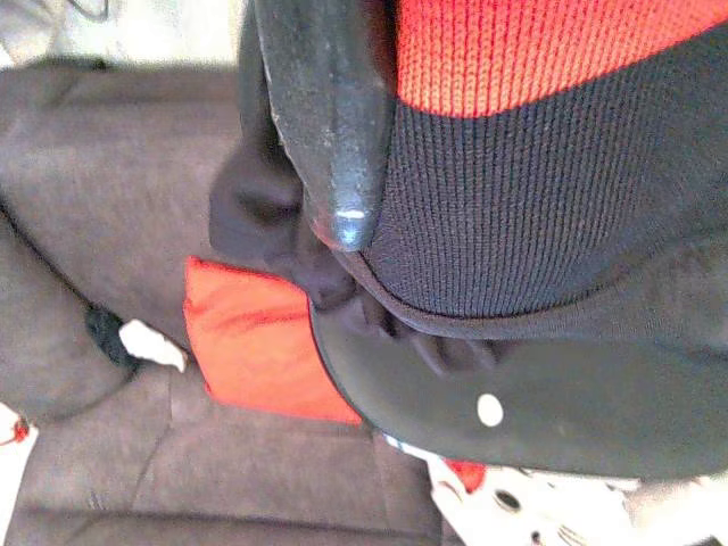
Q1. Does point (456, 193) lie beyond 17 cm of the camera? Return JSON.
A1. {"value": false}

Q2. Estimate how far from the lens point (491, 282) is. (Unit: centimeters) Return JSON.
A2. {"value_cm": 9}

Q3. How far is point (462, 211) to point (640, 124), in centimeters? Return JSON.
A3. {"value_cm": 3}

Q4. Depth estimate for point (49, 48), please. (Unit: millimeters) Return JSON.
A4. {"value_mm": 880}

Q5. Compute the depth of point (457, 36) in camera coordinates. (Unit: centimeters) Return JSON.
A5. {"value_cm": 6}

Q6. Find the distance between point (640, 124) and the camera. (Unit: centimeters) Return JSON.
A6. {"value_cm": 7}

